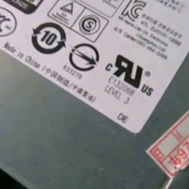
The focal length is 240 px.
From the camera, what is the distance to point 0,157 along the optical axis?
43 mm

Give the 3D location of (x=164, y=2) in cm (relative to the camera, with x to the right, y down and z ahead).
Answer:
(1.5, -1.9, 5.2)

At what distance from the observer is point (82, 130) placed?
4.5 centimetres

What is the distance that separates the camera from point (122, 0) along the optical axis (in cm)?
5.2

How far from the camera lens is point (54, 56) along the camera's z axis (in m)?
0.048

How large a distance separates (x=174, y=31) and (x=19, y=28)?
0.105 feet

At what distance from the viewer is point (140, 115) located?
46mm

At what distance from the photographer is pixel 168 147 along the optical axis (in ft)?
0.145

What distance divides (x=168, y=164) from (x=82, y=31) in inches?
1.22

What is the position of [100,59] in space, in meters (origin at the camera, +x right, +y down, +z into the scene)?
(0.001, -0.007, 0.048)

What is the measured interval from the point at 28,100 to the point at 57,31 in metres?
0.016

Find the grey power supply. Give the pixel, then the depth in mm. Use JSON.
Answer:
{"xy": [78, 116], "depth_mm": 45}

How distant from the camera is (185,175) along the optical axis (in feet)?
0.141

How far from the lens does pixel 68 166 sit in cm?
4.3
